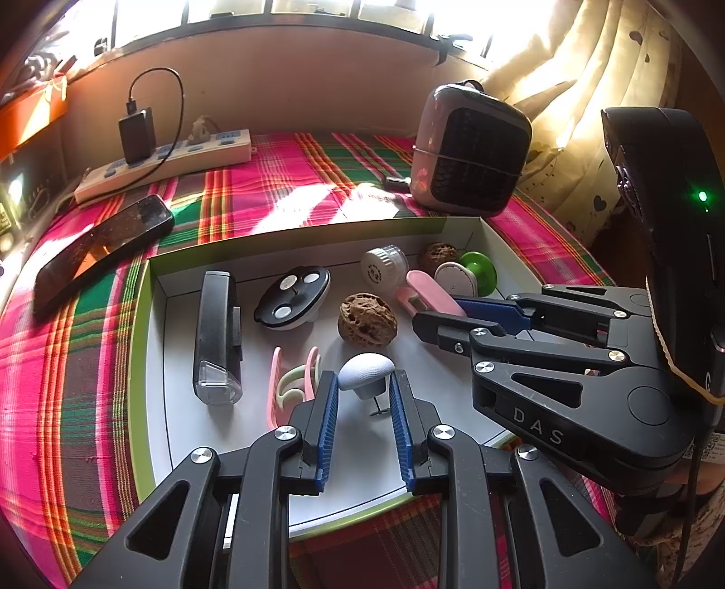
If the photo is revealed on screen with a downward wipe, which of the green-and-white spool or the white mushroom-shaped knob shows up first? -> the green-and-white spool
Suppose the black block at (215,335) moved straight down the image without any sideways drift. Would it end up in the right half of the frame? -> no
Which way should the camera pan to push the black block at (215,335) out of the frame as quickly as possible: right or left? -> right
